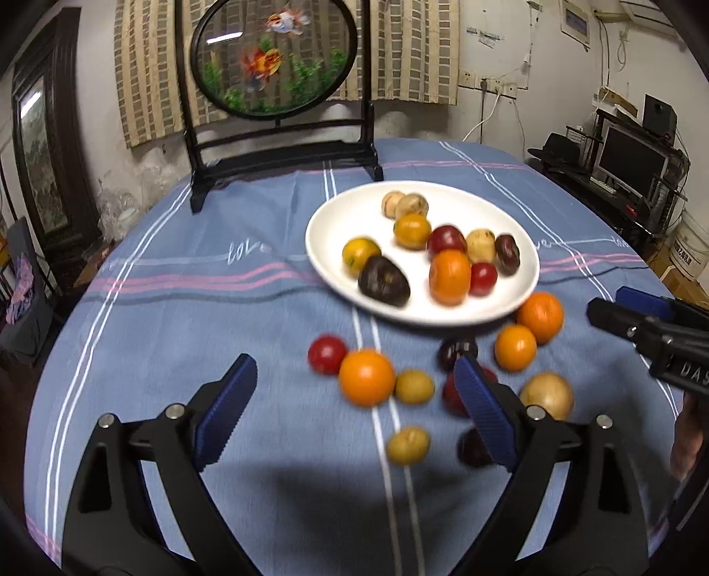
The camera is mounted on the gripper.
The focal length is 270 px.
- closer to viewer the spot at pixel (413, 225) vs the spot at pixel (179, 394): The spot at pixel (179, 394).
- depth at the spot at pixel (399, 83): 0.829 metres.
- camera range to the spot at pixel (274, 233): 0.333 metres.
- the spot at pixel (306, 238) camera distance: 0.270 metres.
- camera-to-spot at pixel (172, 382) distance: 0.181 metres.
- the spot at pixel (552, 194) camera distance: 0.427 metres.
